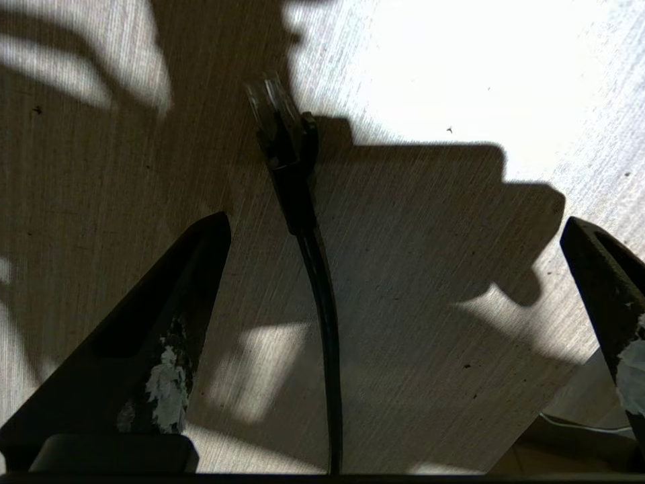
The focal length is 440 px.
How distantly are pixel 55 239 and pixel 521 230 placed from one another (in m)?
0.154

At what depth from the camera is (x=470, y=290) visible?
0.149 metres

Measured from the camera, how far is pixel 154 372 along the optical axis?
77 millimetres

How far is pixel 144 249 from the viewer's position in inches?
6.00

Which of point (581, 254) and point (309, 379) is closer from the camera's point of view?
point (581, 254)

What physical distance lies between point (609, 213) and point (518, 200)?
0.030m

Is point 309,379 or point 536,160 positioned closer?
point 536,160

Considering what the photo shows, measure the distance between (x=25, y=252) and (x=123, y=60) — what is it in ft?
0.258

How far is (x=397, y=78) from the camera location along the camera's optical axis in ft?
0.383

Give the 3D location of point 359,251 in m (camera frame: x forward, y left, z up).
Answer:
(0.147, -0.013, -0.003)

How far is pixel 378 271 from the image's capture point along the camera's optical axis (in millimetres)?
150

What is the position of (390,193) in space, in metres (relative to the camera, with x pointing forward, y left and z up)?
(0.134, -0.021, 0.015)

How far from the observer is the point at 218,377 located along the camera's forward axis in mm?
179

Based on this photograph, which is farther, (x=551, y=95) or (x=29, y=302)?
(x=29, y=302)

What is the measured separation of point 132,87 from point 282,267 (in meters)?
0.070

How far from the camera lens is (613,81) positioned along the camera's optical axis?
0.366 feet

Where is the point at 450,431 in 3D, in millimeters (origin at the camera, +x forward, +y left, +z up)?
(185, -56, -83)

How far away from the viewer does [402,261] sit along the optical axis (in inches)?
5.79

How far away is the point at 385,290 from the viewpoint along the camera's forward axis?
6.05 inches

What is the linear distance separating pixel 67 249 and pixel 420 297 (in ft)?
0.400
